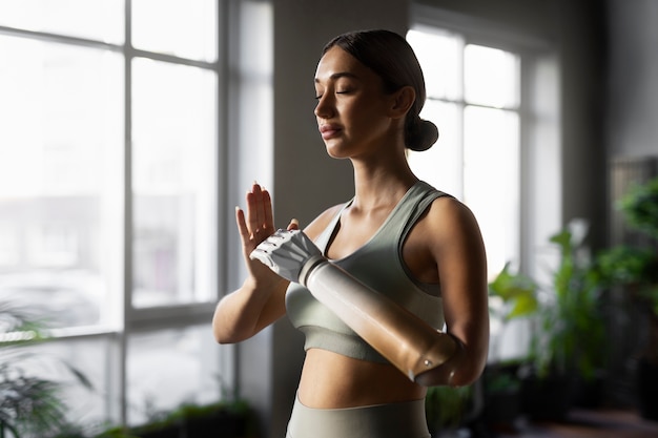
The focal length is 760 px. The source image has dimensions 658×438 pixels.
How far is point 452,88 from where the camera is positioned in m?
5.01

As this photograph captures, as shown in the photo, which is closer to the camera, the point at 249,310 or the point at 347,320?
the point at 347,320

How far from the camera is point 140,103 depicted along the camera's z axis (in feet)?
12.6

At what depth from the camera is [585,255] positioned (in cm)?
593

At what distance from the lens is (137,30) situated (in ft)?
12.5

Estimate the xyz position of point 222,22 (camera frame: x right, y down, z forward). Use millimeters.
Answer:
(-563, -1037, 3982)

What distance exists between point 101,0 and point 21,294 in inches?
58.3

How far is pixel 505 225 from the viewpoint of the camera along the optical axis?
580 centimetres

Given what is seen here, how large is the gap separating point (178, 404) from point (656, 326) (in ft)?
10.9

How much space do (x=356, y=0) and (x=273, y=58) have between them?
1.53 m

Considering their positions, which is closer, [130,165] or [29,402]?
[29,402]

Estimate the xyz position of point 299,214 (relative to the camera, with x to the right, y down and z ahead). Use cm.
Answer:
(-13, -2, 317)

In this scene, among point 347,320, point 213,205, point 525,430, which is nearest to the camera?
point 347,320

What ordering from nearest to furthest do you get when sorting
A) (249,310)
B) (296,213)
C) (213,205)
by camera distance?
(249,310) < (296,213) < (213,205)

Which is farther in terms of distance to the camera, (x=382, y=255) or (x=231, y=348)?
(x=231, y=348)

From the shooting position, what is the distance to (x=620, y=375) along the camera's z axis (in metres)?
5.86

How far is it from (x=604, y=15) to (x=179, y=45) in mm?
3738

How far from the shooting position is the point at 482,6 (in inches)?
207

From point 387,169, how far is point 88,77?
270 centimetres

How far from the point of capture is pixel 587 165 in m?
6.05

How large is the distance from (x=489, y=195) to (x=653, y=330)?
147cm

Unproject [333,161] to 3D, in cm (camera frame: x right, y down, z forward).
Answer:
(1, -18, 233)

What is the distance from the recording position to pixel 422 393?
136cm
